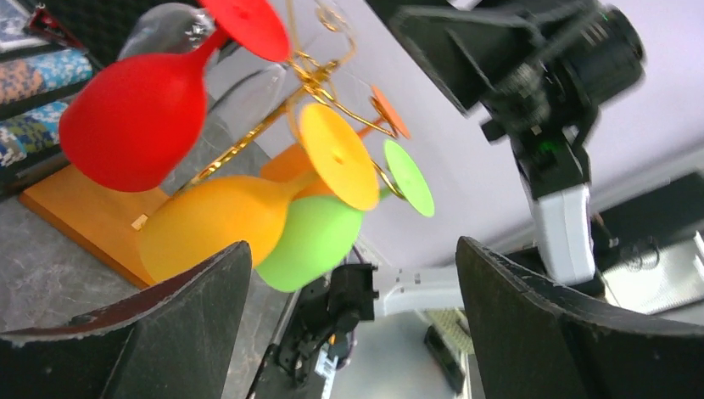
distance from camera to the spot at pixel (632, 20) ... 57.4 cm
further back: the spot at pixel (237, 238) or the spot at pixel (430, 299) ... the spot at pixel (430, 299)
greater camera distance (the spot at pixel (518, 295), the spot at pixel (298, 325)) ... the spot at pixel (298, 325)
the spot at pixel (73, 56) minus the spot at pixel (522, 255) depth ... -9.9 cm
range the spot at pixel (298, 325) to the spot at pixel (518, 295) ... 54.1 cm
